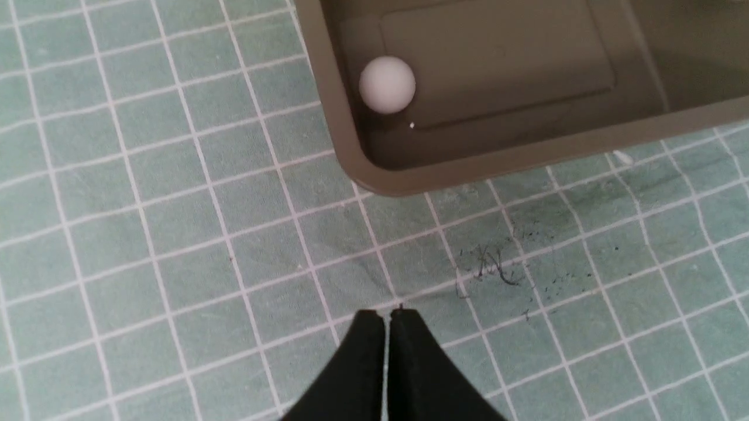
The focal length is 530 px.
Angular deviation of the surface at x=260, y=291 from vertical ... 90 degrees
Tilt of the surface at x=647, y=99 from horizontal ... 1 degree
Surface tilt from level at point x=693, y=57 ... 78 degrees
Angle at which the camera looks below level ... 74 degrees
